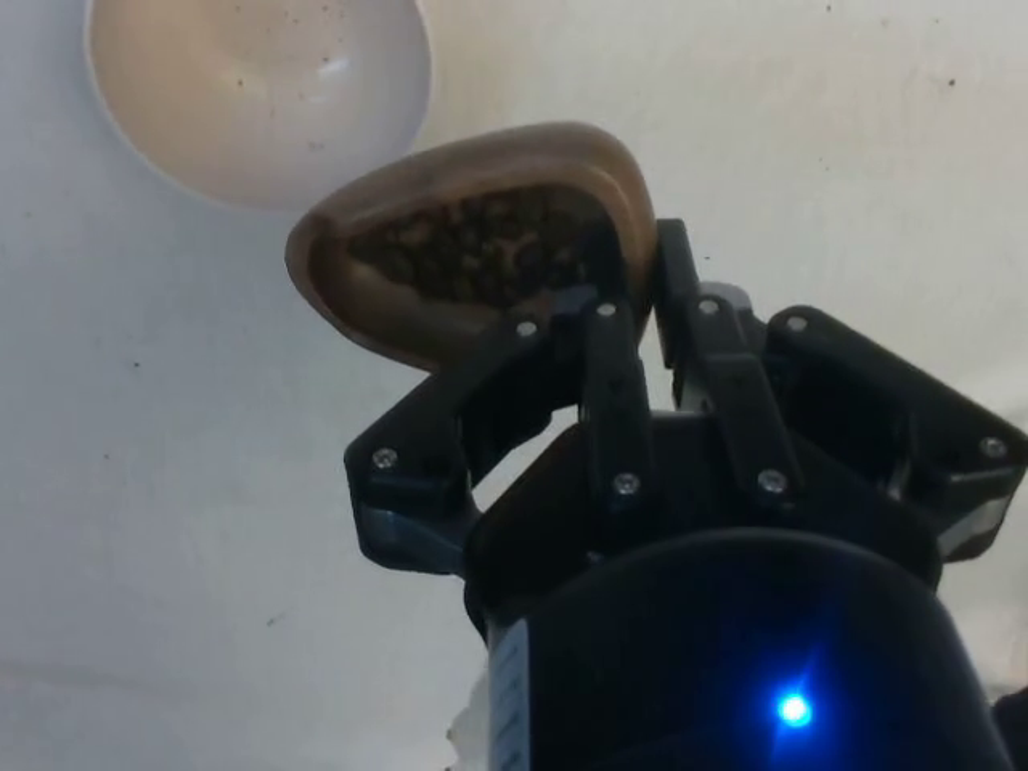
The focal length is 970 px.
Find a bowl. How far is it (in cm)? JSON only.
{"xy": [259, 89], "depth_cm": 39.6}
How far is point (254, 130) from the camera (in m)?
0.40
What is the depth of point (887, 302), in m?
0.52
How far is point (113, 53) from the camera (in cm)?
34.4
